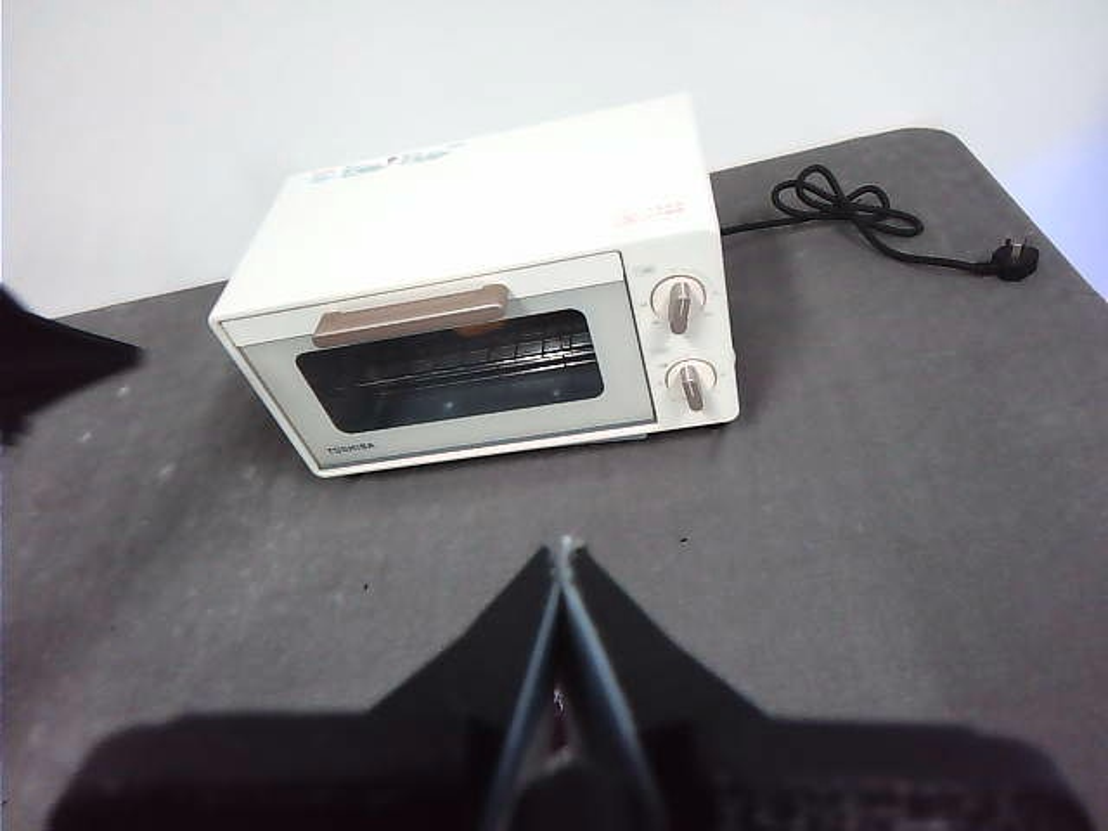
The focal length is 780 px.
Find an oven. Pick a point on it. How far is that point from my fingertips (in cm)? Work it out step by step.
Where the fingertips would meet: at (566, 563), depth ≈ 13.4 cm
Oven: at (487, 293), depth ≈ 51.5 cm
Forward = object depth - fingertip depth = 51.5 - 13.4 = 38.1 cm
Right of the fingertips ≈ -5.3 cm
Down from the fingertips ≈ -10.5 cm
Total distance = sqrt(forward^2 + right^2 + down^2) = sqrt(38.1^2 + (-5.3)^2 + (-10.5)^2) = 39.9 cm
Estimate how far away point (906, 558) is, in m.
0.524
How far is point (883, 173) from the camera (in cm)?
85.9
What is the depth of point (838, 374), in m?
0.658
